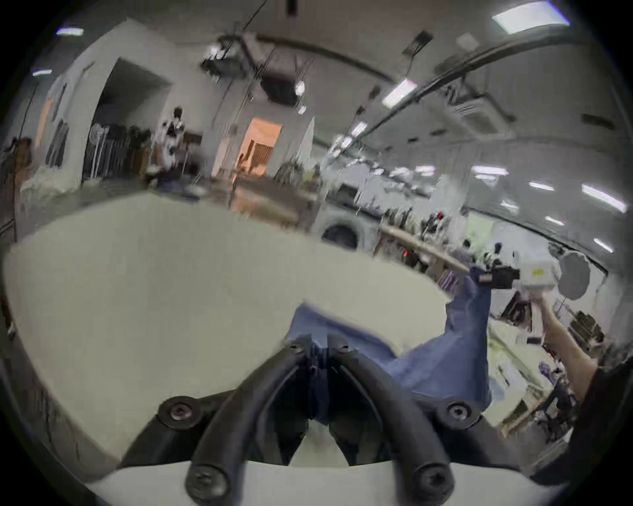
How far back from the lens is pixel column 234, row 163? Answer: 5.70 metres.
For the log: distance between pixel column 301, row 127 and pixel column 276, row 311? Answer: 6.69 metres.
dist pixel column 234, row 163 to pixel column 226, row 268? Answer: 6.63 metres.
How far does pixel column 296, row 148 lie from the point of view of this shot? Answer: 5.75 metres.
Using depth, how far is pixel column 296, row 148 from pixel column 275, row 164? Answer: 0.89 metres.
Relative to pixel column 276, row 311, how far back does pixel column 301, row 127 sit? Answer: 5.01 metres.
